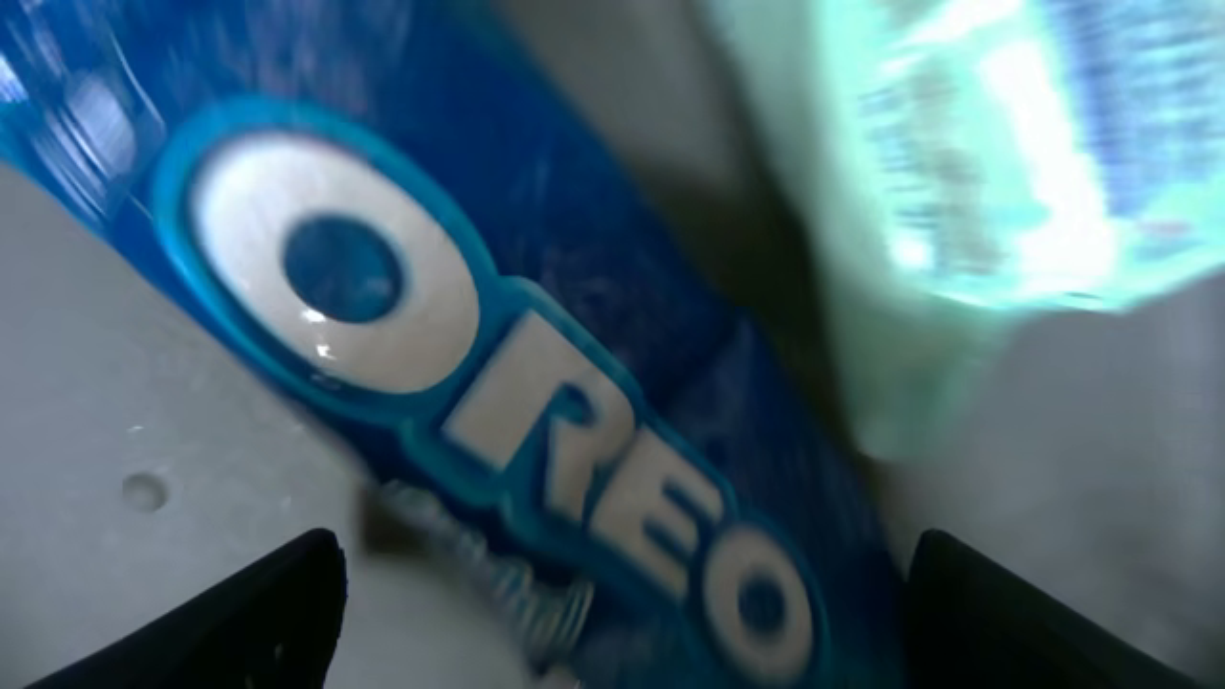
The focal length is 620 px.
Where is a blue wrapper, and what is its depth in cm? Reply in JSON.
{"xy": [326, 155], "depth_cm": 6.9}
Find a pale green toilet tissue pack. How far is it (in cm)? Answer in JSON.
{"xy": [992, 131], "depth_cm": 6.0}
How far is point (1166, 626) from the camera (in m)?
0.11
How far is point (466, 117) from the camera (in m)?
0.07
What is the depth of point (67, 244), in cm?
8.9
